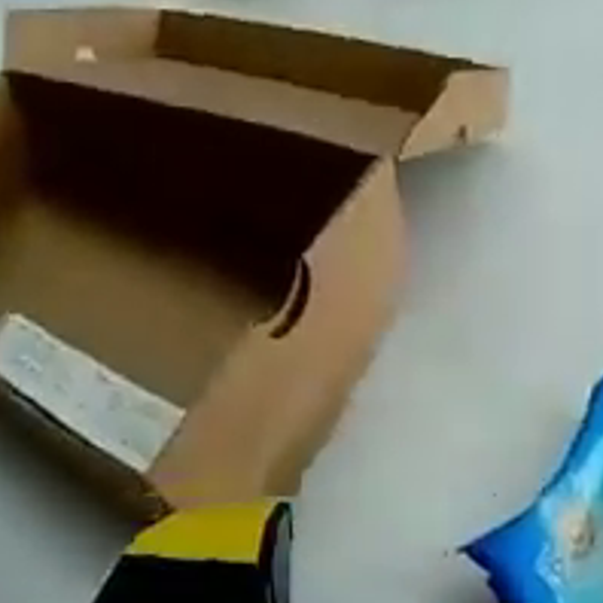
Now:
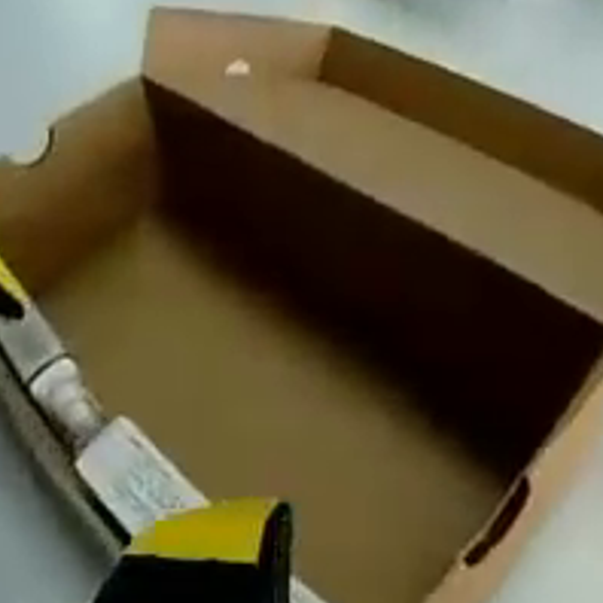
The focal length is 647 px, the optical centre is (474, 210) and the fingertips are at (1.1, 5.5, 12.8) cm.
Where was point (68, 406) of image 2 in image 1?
out of view
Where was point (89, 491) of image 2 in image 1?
out of view
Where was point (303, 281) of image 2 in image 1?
[155, 210]
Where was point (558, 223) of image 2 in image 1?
[355, 118]
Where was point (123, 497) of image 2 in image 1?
[16, 365]
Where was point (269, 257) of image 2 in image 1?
[126, 198]
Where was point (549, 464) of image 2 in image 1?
[326, 252]
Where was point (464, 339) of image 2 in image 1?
[276, 208]
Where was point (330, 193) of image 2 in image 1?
[162, 116]
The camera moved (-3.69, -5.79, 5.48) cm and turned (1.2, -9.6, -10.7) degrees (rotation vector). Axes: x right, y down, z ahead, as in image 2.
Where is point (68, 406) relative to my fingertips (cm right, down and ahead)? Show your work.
In image 1: out of view, so can't triangulate
Depth by eye ~ 23.5 cm
Right of the camera ~ -17.9 cm
Down from the camera ~ 8.7 cm
Offset = (right, down, depth) - fingertips = (-17.9, 8.7, 23.5) - (1.1, 5.5, 12.8) = (-19.0, 3.2, 10.7) cm
If I closed now, would that point be between the fingertips? no
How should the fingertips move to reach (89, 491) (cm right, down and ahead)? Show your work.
In image 1: out of view, so can't triangulate
Depth by eye ~ 17.4 cm
Right of the camera ~ -12.9 cm
Down from the camera ~ 9.5 cm
Offset = (right, down, depth) - fingertips = (-12.9, 9.5, 17.4) - (1.1, 5.5, 12.8) = (-14.0, 4.0, 4.6) cm
If I closed now, would that point be between the fingertips? no
